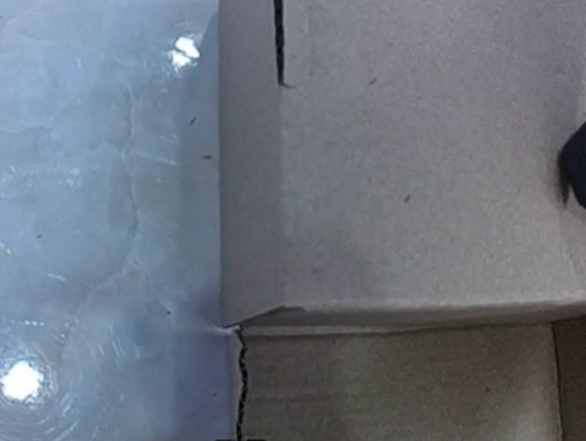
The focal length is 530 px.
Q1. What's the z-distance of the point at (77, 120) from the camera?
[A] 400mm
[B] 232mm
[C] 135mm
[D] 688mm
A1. C

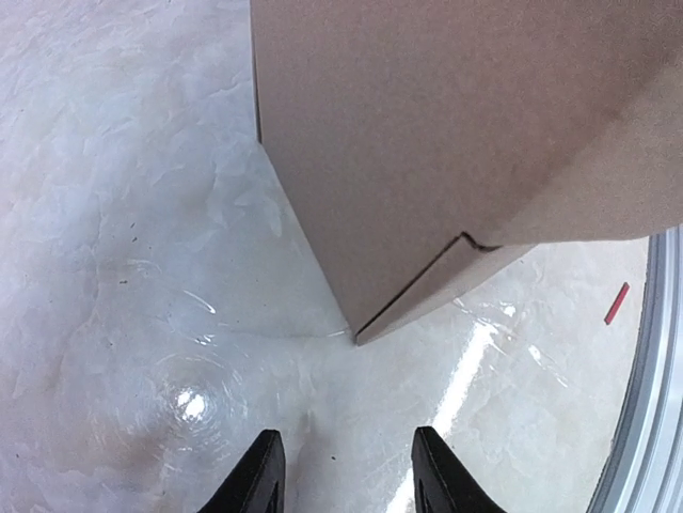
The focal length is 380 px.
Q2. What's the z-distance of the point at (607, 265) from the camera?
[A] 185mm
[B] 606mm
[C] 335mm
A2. A

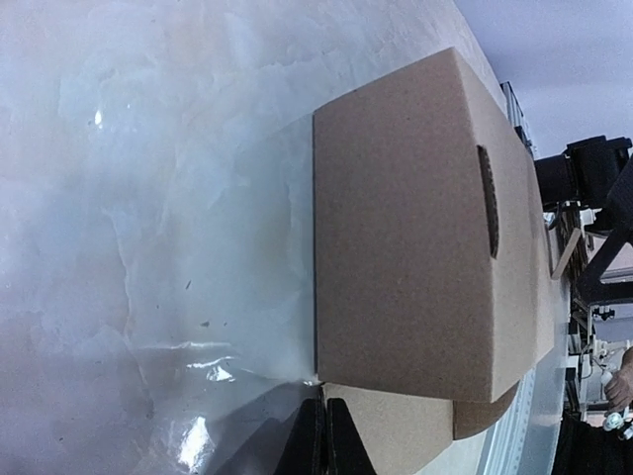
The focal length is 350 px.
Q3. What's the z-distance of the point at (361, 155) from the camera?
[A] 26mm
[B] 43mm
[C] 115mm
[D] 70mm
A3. C

